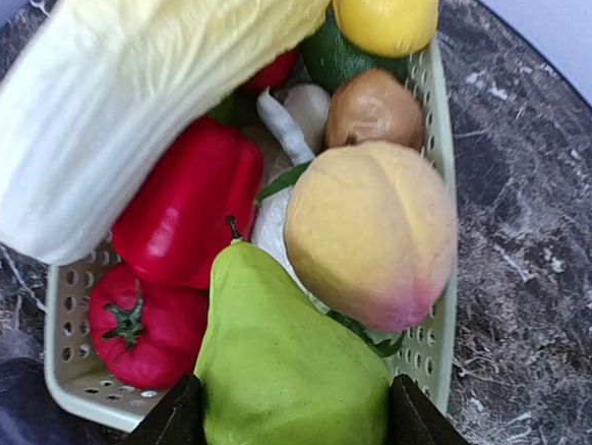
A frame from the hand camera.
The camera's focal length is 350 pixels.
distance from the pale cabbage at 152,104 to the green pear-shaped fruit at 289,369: 10 cm
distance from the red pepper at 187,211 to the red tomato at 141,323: 7 cm
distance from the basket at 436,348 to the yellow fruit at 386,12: 17 cm
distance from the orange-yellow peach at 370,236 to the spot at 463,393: 19 cm
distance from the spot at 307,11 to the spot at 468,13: 26 cm
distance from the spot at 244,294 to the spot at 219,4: 9 cm
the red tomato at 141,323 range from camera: 17 cm
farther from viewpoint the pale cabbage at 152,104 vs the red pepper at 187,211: the red pepper
